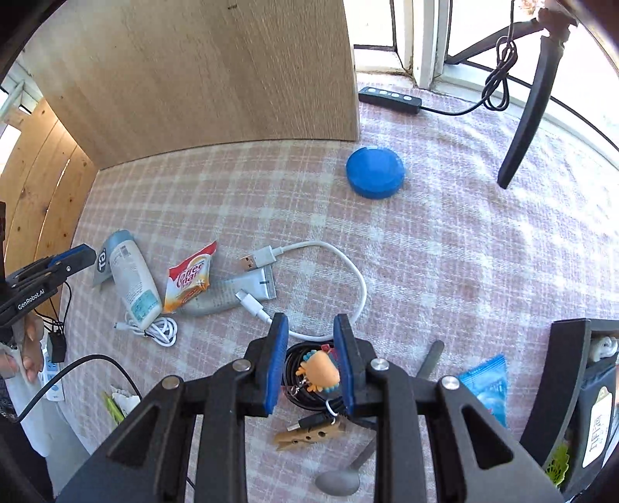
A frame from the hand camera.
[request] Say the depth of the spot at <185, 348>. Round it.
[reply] That's 19cm.
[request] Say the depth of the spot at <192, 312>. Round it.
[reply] That's 20cm.
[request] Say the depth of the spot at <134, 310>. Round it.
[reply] That's 19cm.
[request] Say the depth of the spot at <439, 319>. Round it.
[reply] That's 15cm.
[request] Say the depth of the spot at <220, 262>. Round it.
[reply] That's 21cm.
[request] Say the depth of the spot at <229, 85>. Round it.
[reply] That's 17cm.
